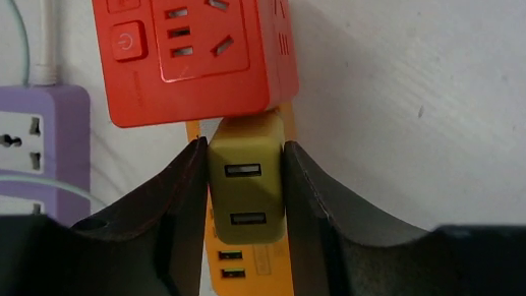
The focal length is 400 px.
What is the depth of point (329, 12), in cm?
20.5
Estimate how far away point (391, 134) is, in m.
0.203
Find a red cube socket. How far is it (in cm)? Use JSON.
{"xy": [193, 24], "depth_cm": 12.7}
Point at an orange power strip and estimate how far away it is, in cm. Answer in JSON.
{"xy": [266, 283], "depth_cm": 17.5}
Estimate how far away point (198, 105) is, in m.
0.128
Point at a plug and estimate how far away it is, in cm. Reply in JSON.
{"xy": [245, 146], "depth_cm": 12.8}
